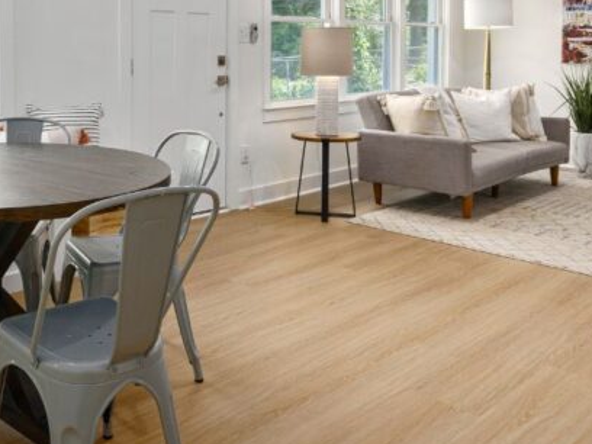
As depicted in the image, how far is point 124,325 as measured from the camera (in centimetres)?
171

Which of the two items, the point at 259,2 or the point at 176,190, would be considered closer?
the point at 176,190

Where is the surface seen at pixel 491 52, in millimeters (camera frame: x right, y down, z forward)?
(1987, -1809, 8393)

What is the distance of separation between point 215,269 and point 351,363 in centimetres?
130

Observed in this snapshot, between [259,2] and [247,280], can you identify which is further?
[259,2]

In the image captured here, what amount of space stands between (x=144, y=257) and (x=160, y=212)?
0.11 meters

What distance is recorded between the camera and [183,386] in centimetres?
273

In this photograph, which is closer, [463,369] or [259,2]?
[463,369]

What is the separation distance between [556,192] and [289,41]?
2.53m

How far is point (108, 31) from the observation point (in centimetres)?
451

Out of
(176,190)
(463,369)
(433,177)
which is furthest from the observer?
(433,177)

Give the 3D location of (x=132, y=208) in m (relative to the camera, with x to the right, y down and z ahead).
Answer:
(-0.36, -0.03, 1.62)

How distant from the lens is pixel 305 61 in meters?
5.32

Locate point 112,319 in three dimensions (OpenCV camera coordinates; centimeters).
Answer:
(-50, 27, 201)

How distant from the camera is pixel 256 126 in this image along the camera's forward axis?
588 cm

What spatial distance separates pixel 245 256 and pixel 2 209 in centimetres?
273

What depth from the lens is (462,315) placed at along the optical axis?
3.69 m

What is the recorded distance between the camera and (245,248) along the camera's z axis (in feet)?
15.1

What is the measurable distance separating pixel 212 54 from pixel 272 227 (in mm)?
1330

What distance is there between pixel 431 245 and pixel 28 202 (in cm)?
343

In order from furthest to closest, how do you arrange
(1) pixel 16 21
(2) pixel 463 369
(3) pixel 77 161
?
(1) pixel 16 21, (2) pixel 463 369, (3) pixel 77 161

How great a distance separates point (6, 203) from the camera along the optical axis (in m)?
1.82

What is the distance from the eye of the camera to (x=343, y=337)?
10.9 ft
